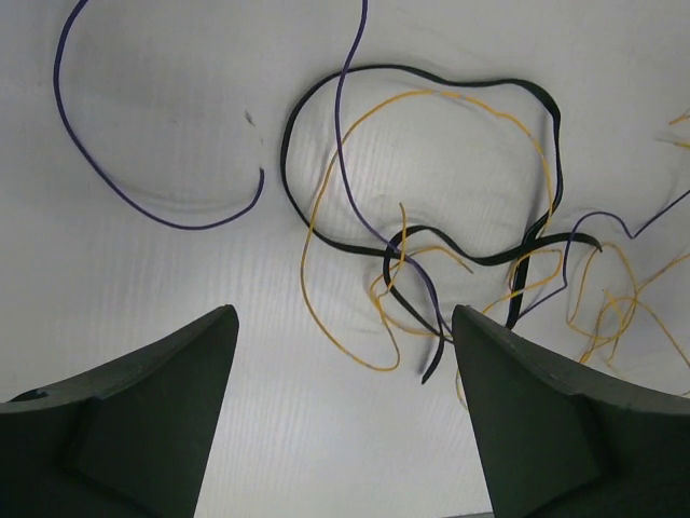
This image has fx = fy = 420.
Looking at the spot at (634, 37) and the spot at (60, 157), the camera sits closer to the spot at (60, 157).
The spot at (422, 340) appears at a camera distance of 27.2cm.
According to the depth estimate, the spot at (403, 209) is 23.6cm from the camera.
